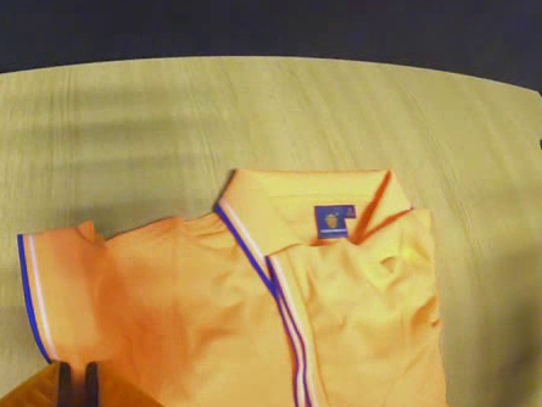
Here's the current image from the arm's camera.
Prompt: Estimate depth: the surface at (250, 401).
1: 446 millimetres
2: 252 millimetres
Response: 2

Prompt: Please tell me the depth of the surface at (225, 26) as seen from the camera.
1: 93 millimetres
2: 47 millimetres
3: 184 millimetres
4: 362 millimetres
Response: 4

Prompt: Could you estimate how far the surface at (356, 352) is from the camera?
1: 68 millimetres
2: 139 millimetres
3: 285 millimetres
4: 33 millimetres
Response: 3

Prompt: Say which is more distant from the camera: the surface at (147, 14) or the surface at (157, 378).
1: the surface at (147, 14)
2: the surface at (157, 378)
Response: 1

